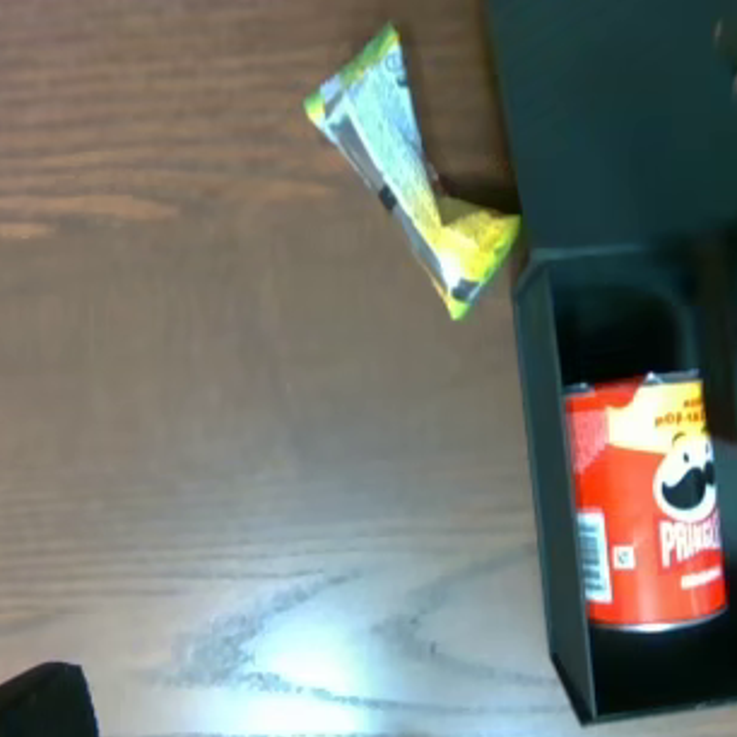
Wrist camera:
So how long's the red can at (641, 446)?
A. 3.9 in B. 14.4 in C. 27.8 in D. 7.5 in
Answer: A
What's the camera's distance to the red can at (641, 446)?
A. 11.9 in B. 21.1 in
Answer: A
check: width of the red can at (641, 446) < 4 in?
A. No B. Yes
Answer: B
